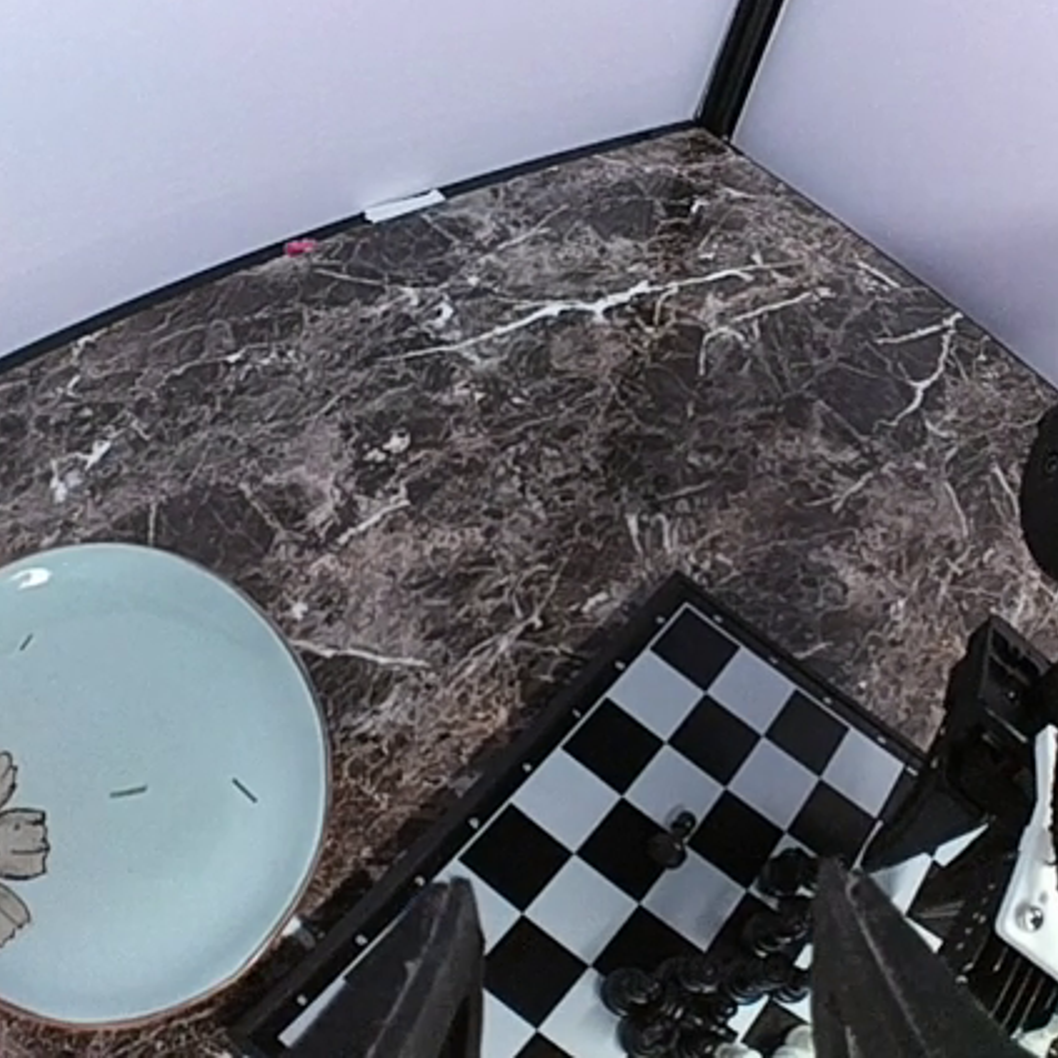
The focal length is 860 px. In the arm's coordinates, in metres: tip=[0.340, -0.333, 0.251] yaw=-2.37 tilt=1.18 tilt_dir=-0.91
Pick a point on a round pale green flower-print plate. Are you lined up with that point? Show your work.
Round pale green flower-print plate: pixel (101, 764)
Spot straight below the gripper: (474, 1041)
Error right in the image ≈ -0.157 m
Error up in the image ≈ 0.081 m
Image right, in the arm's axes = (cos(yaw), sin(yaw)) = (cos(-2.37), sin(-2.37)) = (-0.717, -0.697)
Image up, in the arm's axes = (-sin(yaw), cos(yaw)) = (0.697, -0.717)
Move = error right × image right + error up × image up = -0.157 × (-0.717, -0.697) + 0.081 × (0.697, -0.717) = (0.169, 0.051) m
Target = tip + move = (0.340, -0.333) + (0.169, 0.051) = (0.509, -0.282) m
Length of the move = √(0.169² + 0.051²) = 0.177 m
Lined up (within 0.02 m)? 0.177 ≥ 0.02, so no
